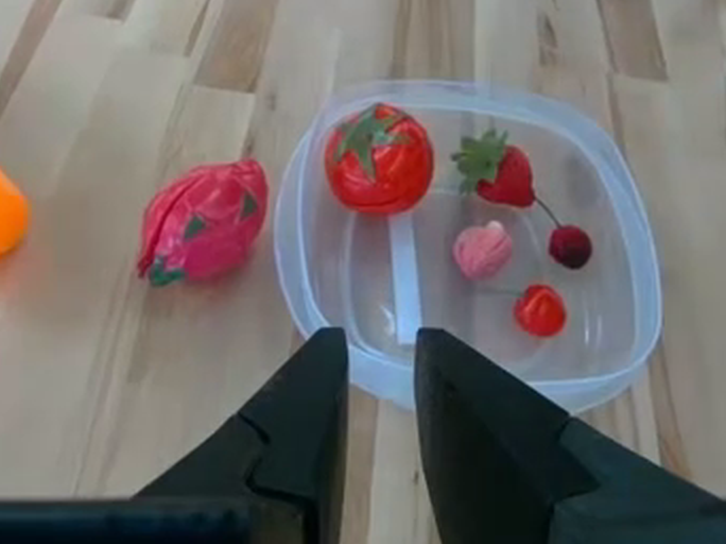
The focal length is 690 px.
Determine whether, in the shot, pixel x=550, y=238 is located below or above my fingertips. above
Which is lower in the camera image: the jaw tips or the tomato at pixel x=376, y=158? the jaw tips
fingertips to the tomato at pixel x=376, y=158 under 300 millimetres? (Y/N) Y
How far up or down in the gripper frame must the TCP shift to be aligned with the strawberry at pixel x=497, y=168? 27 millimetres down
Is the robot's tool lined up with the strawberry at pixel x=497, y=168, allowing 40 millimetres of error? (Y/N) N
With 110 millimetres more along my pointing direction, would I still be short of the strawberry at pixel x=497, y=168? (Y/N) Y
